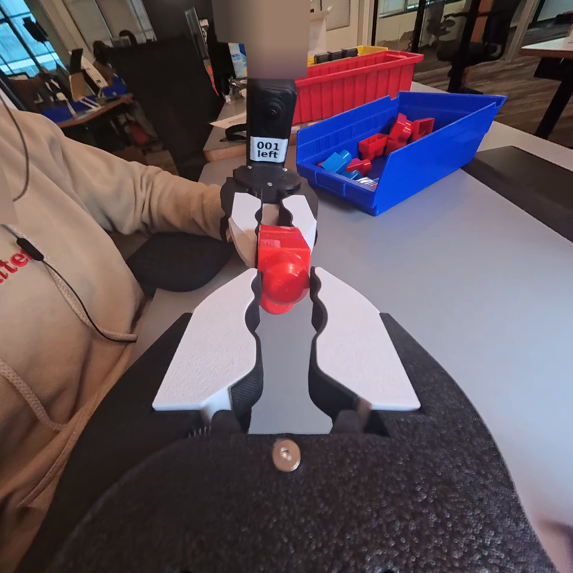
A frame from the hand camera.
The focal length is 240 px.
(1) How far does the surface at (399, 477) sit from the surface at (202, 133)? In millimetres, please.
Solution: 1396 millimetres
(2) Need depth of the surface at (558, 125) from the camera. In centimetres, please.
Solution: 215.4 centimetres
